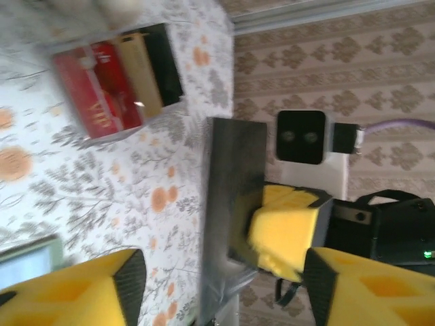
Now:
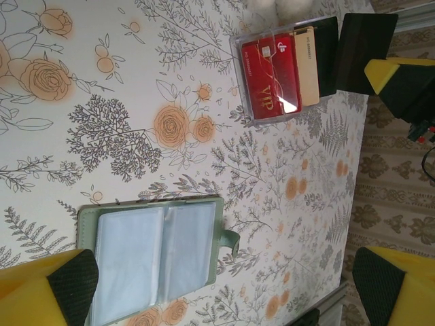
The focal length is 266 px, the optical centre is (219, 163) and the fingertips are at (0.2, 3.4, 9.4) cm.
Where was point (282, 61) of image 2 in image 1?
[108, 72]
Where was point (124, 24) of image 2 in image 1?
out of view
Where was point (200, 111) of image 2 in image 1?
[1, 143]
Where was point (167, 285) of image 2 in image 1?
out of view
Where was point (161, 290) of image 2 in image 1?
out of view
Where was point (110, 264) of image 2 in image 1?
out of view
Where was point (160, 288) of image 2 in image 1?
out of view
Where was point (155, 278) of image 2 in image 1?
out of view
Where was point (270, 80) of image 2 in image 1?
[99, 94]
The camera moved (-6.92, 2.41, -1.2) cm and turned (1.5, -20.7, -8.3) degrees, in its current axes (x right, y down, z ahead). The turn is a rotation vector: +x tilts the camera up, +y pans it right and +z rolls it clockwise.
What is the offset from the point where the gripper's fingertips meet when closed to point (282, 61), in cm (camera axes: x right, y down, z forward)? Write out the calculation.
Match in image 1: (108, 72)
Lens distortion: small
With the camera's turn undone = (108, 72) rotated by (-1.5, 20.7, 8.3) degrees = (222, 78)
Shift in x = 222 − 282 = -60 px
Pixels from centre = 222 − 219 = 3 px
Depth = (focal length × move right − pixels from centre × move ahead) ÷ shift = (266 × (-6.92) − 3 × (-1.2)) ÷ (-60) = (-1840.72 − (-3.6)) ÷ (-60) = -1837.12 ÷ (-60) = 30.6 cm
Right of the camera = (x − centre x) × depth ÷ focal length = (282 − 219) × 30.6 ÷ 266 = 7.2 cm
Down from the camera = (y − centre y) × depth ÷ focal length = (61 − 163) × 30.6 ÷ 266 = -11.7 cm
From the fingertips = (right, down, depth) − fingertips = (7.2, -11.7, 30.6) − (0.2, 3.4, 9.4) = (7.0, -15.1, 21.2) cm
Would closing now pinch that exact spot? no
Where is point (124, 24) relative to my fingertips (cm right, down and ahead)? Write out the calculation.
Match in image 1: out of view, so can't triangulate
Estimated depth ≈ 20.8 cm
Right of the camera = (x − centre x) × depth ÷ focal length = (124 − 219) × 20.8 ÷ 266 = -7.4 cm
Down from the camera = (y − centre y) × depth ÷ focal length = (24 − 163) × 20.8 ÷ 266 = -10.9 cm
From the fingertips = (right, down, depth) − fingertips = (-7.4, -10.9, 20.8) − (0.2, 3.4, 9.4) = (-7.6, -14.3, 11.4) cm
Would closing now pinch that exact spot? no
